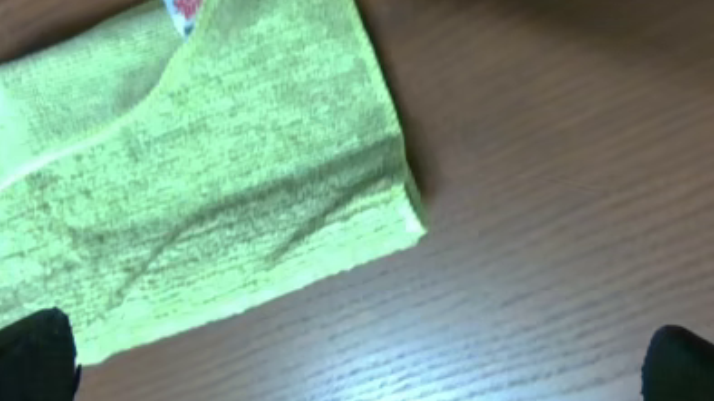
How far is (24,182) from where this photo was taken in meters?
0.236

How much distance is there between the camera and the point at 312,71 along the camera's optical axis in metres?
0.209

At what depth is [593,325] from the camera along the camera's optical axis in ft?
0.676

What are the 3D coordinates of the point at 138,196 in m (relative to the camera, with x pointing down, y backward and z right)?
(-0.002, -0.228, -0.085)

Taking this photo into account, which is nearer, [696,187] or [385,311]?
[696,187]

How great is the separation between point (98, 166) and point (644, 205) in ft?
0.661

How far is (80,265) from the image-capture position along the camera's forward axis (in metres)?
0.235

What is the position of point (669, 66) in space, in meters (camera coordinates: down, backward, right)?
(-0.044, -0.190, 0.103)

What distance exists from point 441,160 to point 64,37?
164 mm

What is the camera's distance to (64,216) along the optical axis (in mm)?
236

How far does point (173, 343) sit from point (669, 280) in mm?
188

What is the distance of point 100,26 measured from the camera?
8.66 inches

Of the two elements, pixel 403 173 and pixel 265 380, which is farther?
pixel 265 380

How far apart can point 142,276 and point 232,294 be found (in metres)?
0.038

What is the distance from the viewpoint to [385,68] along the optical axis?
211 mm

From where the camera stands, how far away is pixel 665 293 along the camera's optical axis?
199 mm

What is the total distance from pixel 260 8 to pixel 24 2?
0.374ft

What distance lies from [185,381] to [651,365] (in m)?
0.195

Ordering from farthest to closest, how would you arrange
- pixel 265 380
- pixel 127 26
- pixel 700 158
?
pixel 265 380, pixel 127 26, pixel 700 158

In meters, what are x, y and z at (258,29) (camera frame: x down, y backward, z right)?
(-0.062, -0.209, -0.036)

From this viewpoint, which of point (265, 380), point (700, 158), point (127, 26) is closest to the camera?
point (700, 158)

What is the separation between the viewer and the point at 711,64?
18.7 centimetres
